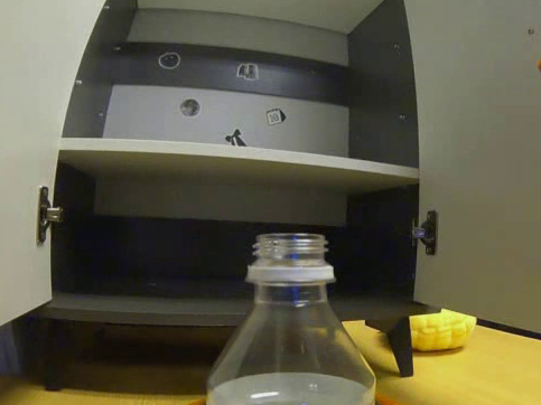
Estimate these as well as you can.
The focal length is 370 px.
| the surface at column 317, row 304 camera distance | 0.115 meters. |
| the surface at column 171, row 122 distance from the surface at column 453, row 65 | 0.514 meters. |
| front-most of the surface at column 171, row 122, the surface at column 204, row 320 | The surface at column 204, row 320. |
